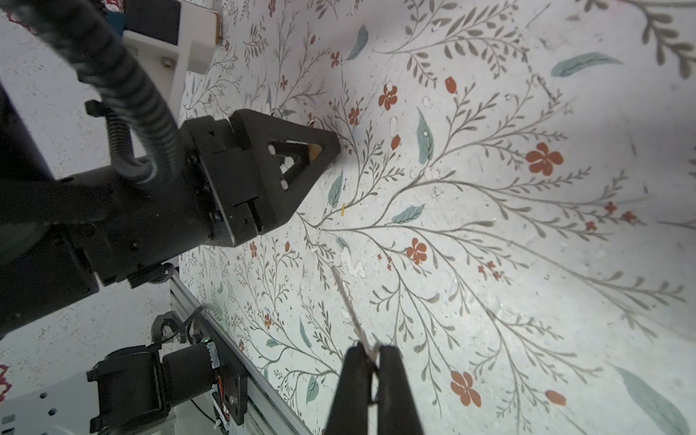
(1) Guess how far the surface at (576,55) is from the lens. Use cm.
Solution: 11.9 cm
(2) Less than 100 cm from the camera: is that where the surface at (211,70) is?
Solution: yes
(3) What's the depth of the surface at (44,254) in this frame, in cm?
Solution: 14.6 cm
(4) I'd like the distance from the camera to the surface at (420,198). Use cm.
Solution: 19.0 cm
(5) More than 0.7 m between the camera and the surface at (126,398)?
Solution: no
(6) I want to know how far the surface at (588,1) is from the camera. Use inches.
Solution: 4.4 in
